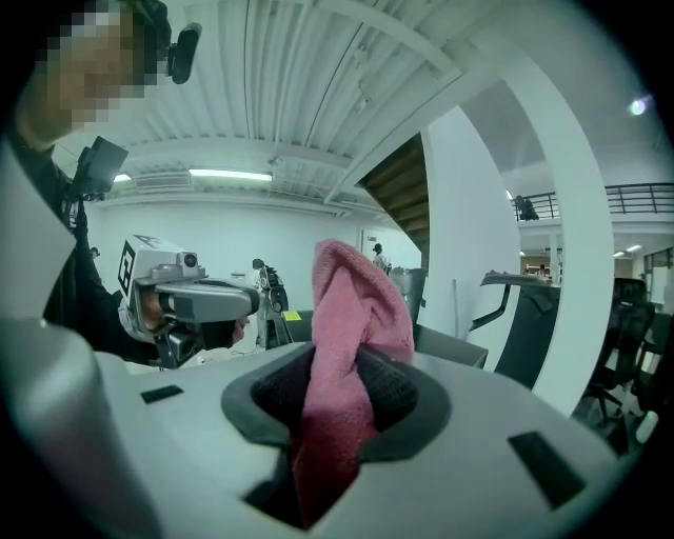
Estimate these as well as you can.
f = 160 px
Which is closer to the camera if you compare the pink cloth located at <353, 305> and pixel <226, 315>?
That would be the pink cloth located at <353, 305>.

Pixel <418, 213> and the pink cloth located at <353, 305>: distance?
2.79 metres or so.

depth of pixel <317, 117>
I'd say 1.35 metres.

